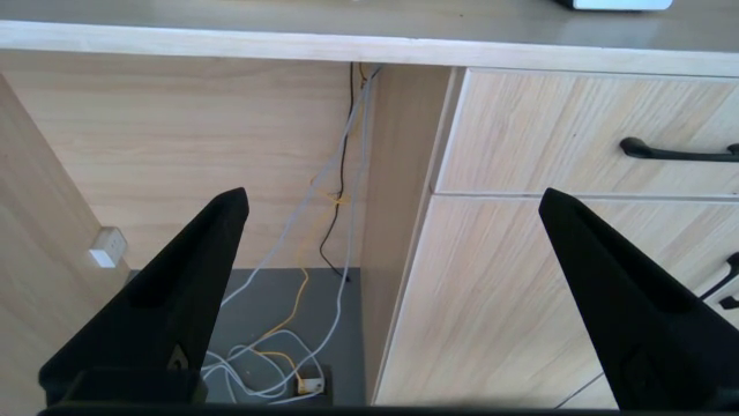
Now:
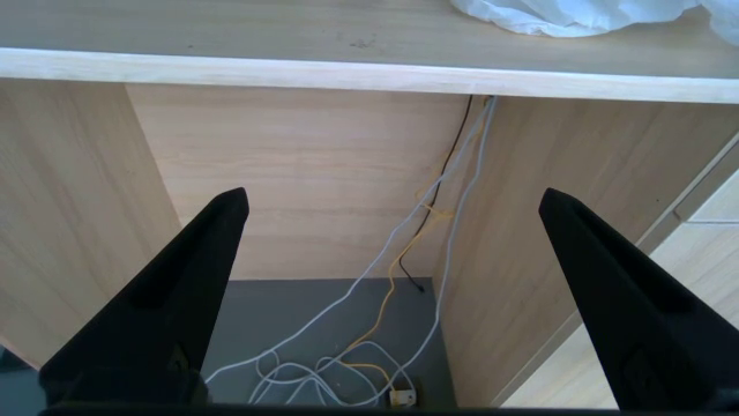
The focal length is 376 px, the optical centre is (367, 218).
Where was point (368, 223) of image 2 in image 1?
[281, 211]
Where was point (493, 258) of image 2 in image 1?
[374, 244]
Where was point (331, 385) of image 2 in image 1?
[240, 372]
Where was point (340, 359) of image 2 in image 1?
[253, 348]
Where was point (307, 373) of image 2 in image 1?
[217, 361]
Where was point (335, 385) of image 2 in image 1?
[244, 373]
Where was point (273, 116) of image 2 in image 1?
[156, 102]
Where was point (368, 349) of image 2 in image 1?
[284, 338]
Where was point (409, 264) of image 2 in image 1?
[329, 253]
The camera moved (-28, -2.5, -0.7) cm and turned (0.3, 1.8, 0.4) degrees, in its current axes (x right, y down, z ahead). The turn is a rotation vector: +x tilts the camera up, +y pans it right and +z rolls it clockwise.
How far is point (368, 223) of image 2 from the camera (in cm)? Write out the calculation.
Match in image 1: (281, 211)
Lens distortion: small
Without the rotation = (281, 211) rotated by (-0.3, -1.8, -0.4) degrees = (268, 214)
Shift in x = 268 - 368 = -100 px
Pixels from centre = 268 - 367 = -99 px
Depth = (focal length * move right - pixels from centre * move ahead) / shift = (376 * (-28) - (-99) * (-0.7)) / (-100) = (-10528 - 69.3) / (-100) = -10597.3 / (-100) = 106.0 cm
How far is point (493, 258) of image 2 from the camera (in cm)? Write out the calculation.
Match in image 1: (374, 244)
Lens distortion: small
Without the rotation = (374, 244) rotated by (-0.3, -1.8, -0.4) degrees = (362, 246)
Shift in x = 362 - 493 = -131 px
Pixels from centre = 362 - 367 = -5 px
Depth = (focal length * move right - pixels from centre * move ahead) / shift = (376 * (-28) - (-5) * (-0.7)) / (-131) = (-10528 - 3.5) / (-131) = -10531.5 / (-131) = 80.4 cm
